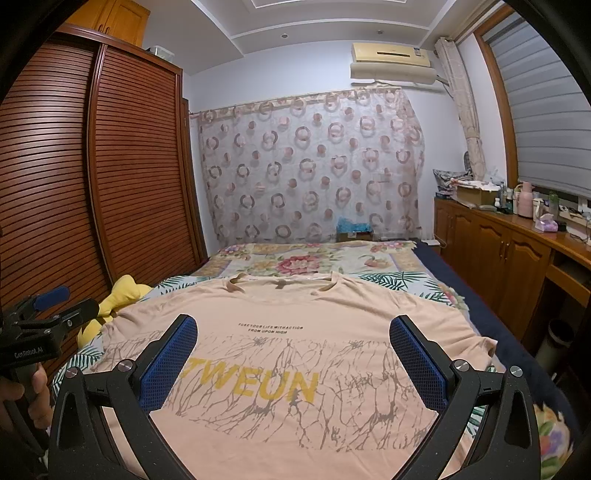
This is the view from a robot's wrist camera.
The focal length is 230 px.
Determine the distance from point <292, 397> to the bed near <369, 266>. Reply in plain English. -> roughly 101.2 centimetres
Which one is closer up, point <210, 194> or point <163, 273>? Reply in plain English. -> Should be point <163, 273>.
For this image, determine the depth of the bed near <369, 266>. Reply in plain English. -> I'd estimate 114.4 centimetres.
